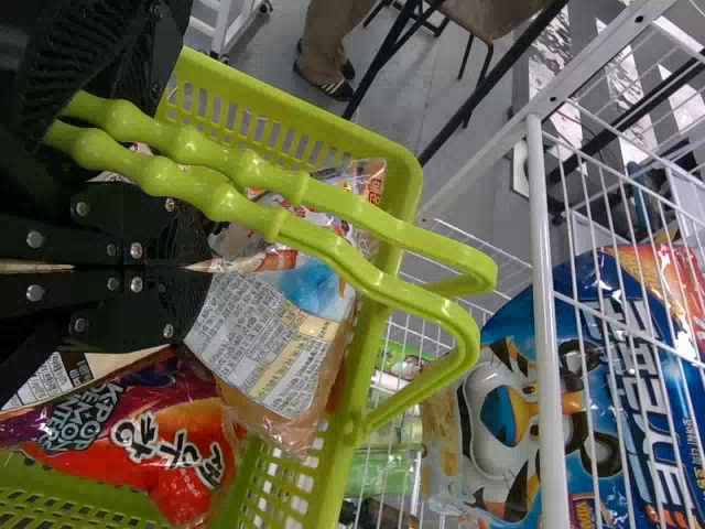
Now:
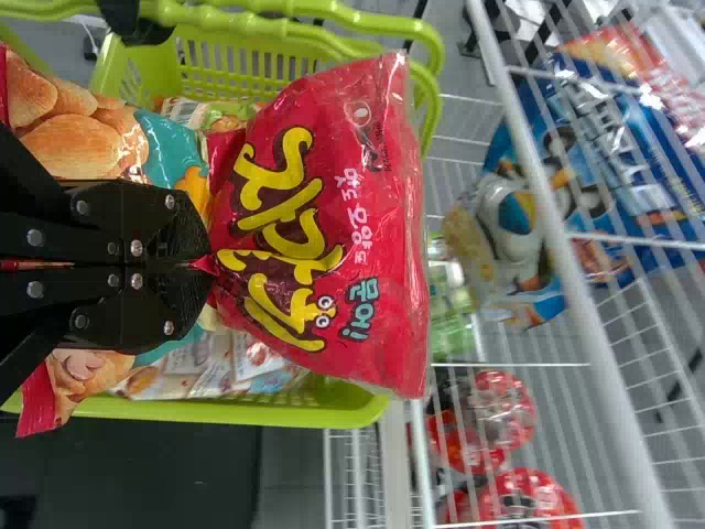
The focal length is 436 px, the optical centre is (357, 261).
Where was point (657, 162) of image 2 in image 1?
[688, 441]
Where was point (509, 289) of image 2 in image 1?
[469, 499]
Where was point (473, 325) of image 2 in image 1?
[415, 471]
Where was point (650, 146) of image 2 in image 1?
[684, 417]
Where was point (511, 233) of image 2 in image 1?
[491, 435]
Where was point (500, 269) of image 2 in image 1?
[466, 471]
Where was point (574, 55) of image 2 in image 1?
[624, 266]
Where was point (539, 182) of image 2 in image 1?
[556, 500]
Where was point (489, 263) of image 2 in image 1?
[456, 454]
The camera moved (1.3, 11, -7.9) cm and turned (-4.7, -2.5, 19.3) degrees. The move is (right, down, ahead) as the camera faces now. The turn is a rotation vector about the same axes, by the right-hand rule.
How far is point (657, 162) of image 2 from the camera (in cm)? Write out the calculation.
Same point in image 1: (688, 441)
Lens distortion: small
With the camera's turn undone = (688, 441) rotated by (4.7, 2.5, -19.3) degrees = (748, 284)
Parallax in y = 284 − 162 = 122 px
Pixels from centre = 284 − 261 = 23 px
Depth = (focal length × move down − pixels from centre × move ahead) / parallax = (436 × 11 − 23 × (-7.9)) / 122 = (4796 − (-181.7)) / 122 = 4977.7 / 122 = 40.8 cm
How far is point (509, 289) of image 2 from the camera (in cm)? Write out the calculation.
Same point in image 1: (469, 499)
Lens distortion: small
With the camera's turn undone = (469, 499) rotated by (4.7, 2.5, -19.3) degrees = (550, 407)
Parallax in y = 407 − 289 = 118 px
Pixels from centre = 407 − 261 = 146 px
Depth = (focal length × move down − pixels from centre × move ahead) / parallax = (436 × 11 − 146 × (-7.9)) / 118 = (4796 − (-1153.4)) / 118 = 5949.4 / 118 = 50.4 cm
